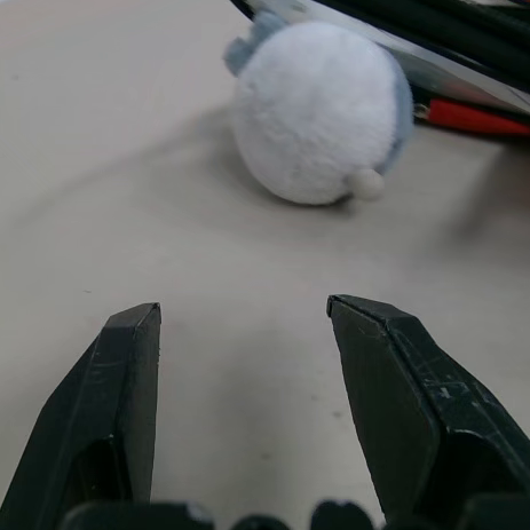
What's the actual width across the small white fluffy ball at pixel x=322, y=110?
Answer:
2.8 in
How far away from the viewer does the small white fluffy ball at pixel x=322, y=110 sit?
Answer:
6.7 in
